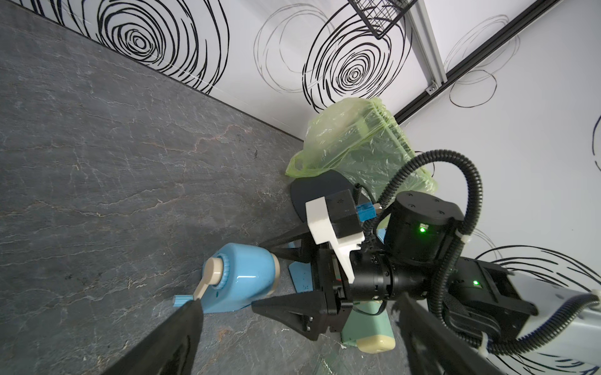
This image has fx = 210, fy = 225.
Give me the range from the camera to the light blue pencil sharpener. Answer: 21.8cm
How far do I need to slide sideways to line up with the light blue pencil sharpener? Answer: left: 6.0cm
